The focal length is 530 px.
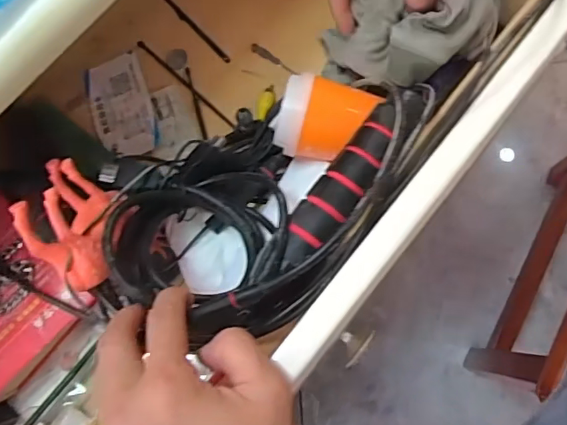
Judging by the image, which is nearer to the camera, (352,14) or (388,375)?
(352,14)

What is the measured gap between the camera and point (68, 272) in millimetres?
292

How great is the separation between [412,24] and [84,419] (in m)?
0.357

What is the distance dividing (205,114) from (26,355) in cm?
21.7

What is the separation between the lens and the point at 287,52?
48.0 centimetres

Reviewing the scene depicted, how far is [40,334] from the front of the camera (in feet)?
1.149

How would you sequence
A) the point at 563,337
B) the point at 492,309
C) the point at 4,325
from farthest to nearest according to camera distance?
1. the point at 492,309
2. the point at 563,337
3. the point at 4,325

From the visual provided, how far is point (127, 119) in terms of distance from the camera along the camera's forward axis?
0.433 m

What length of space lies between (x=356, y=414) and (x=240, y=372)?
1.599 feet

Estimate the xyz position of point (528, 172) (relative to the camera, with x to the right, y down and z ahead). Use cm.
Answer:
(34.1, -5.5, 71.1)

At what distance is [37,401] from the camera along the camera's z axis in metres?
0.377

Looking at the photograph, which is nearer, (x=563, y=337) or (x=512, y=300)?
(x=563, y=337)

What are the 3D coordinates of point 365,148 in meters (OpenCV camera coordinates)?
(0.050, -0.039, 0.315)

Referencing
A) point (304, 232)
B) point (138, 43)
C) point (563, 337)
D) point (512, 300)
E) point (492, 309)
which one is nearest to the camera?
point (304, 232)

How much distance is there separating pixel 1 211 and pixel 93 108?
4.58 inches

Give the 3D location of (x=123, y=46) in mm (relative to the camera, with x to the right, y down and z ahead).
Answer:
(-136, -142, 451)

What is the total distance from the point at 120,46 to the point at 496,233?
0.518m

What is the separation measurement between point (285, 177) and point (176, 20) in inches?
7.20

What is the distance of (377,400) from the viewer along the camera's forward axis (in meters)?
0.678

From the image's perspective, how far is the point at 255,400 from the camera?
0.227 m

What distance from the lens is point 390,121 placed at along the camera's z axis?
0.310 metres

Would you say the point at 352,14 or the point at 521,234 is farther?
the point at 521,234

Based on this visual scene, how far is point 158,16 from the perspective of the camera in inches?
17.77
